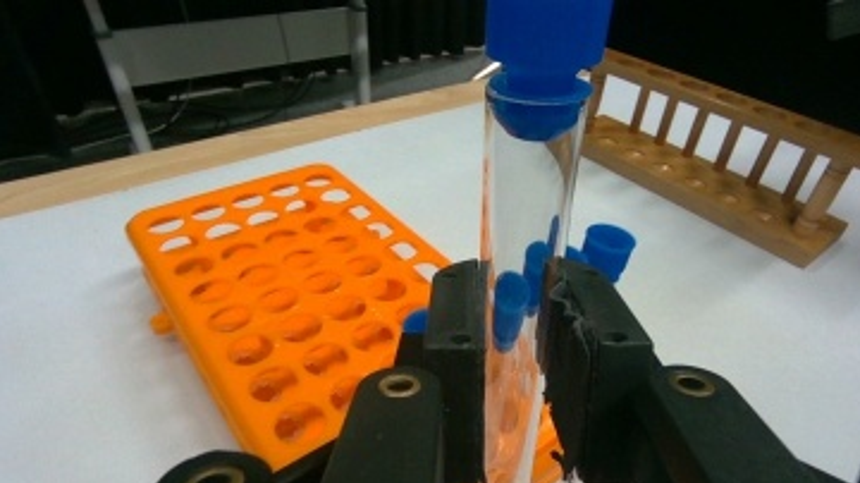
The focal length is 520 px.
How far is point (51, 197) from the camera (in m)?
0.402
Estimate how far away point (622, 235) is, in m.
0.170
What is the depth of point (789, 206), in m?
0.408
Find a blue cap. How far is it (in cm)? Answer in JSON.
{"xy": [607, 245], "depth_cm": 16.4}
